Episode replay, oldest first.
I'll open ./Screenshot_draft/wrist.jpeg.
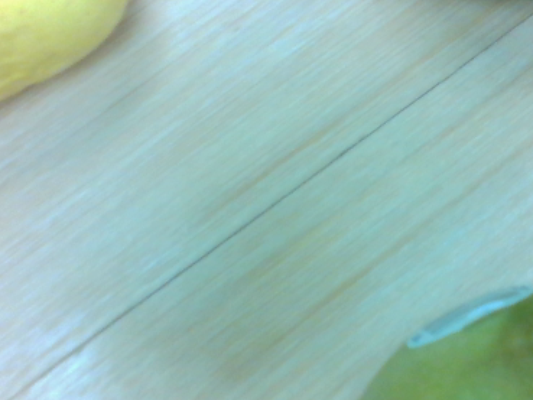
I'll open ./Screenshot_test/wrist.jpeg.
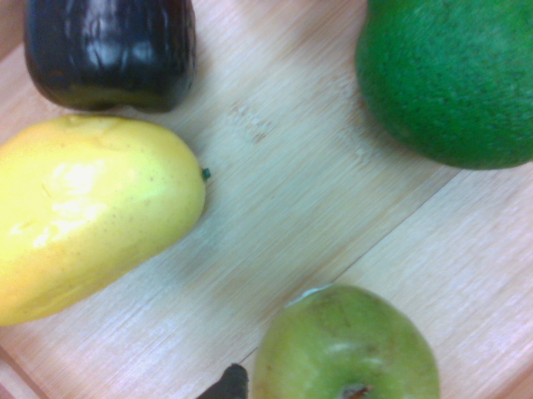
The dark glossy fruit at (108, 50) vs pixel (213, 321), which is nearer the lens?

the dark glossy fruit at (108, 50)

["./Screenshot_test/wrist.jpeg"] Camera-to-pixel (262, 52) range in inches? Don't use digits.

nine inches

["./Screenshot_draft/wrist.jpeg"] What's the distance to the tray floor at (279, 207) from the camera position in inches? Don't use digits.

ten inches

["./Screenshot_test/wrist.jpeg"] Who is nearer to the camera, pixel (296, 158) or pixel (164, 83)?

pixel (164, 83)

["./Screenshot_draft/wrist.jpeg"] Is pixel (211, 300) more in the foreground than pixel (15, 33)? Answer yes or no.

no

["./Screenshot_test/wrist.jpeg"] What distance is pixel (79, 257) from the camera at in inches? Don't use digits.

seven inches

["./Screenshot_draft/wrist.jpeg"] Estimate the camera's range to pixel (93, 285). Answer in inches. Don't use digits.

ten inches

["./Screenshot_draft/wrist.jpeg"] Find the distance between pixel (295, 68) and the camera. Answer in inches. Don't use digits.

ten inches

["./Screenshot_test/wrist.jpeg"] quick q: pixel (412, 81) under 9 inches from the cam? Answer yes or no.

yes

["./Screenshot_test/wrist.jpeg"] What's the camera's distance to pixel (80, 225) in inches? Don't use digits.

seven inches

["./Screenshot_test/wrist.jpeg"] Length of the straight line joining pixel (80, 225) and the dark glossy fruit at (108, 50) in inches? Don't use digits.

two inches

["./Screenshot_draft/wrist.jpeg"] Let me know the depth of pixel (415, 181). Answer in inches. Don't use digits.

ten inches

